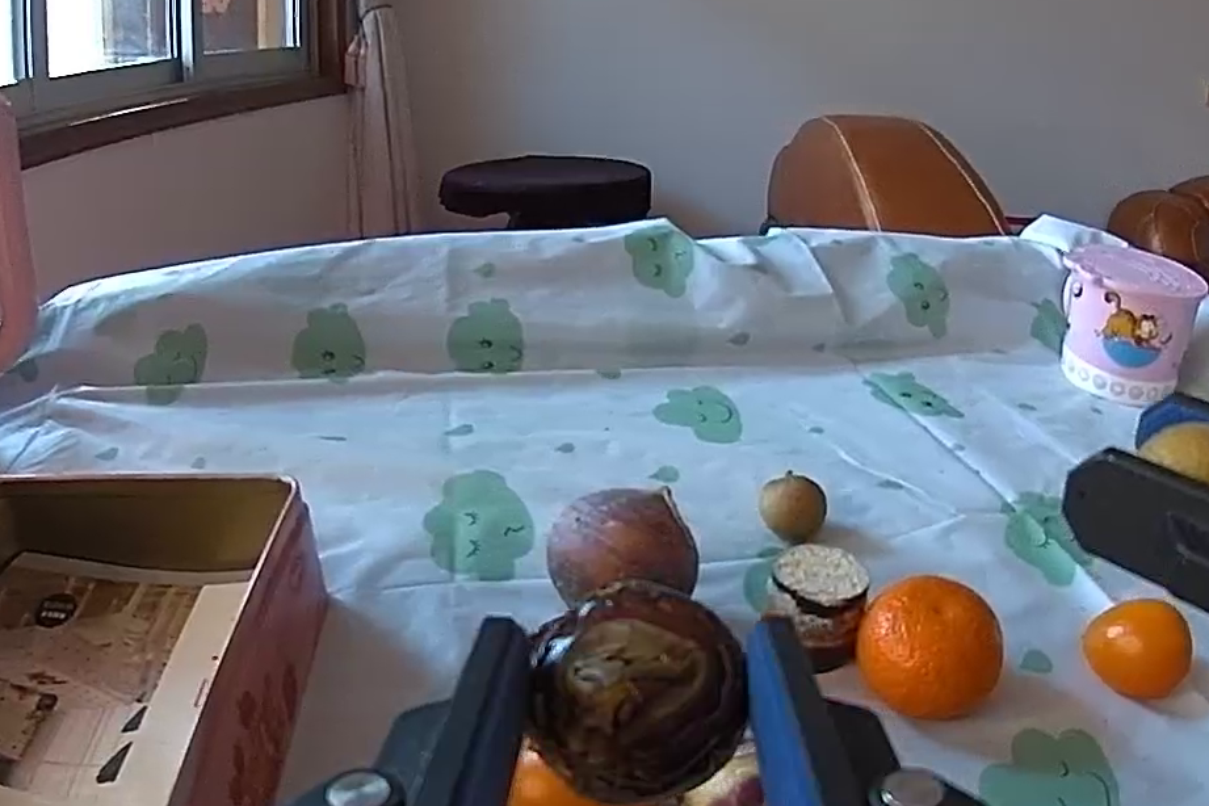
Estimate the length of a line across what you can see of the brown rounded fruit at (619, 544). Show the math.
Actual size ≈ 4.7 cm
Edge pixels: (545, 552), (694, 537)
Size in pixels = √((694 − 545)² + (552 − 537)²) = 150 px
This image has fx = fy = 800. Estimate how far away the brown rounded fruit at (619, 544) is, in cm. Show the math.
Distance = focal length × actual size / size in pixels = 800 × 4.7 / 150 = 25.1 cm
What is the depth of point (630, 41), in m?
2.34
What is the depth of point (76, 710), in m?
0.20
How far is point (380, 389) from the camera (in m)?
0.42
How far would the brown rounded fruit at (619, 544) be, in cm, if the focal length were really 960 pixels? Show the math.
Distance = focal length × actual size / size in pixels = 960 × 4.7 / 150 = 30.1 cm
